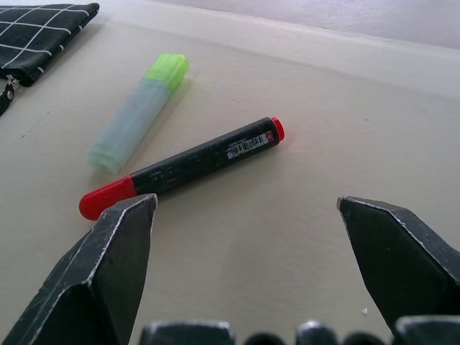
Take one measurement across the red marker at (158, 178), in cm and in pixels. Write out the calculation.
Actual size ≈ 12.1 cm
Edges: (81, 211), (283, 127)
Size in the image = sqrt((283 - 81)^2 + (211 - 127)^2) = 219 px
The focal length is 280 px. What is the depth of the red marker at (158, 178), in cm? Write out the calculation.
Distance from the camera = focal length * actual size / size in the image = 280 * 12.1 / 219 = 15.5 cm
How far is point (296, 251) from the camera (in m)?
0.130
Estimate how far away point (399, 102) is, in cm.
16.8
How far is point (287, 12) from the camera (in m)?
0.241
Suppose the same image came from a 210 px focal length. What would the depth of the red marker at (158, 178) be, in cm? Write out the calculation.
Distance from the camera = focal length * actual size / size in the image = 210 * 12.1 / 219 = 11.6 cm
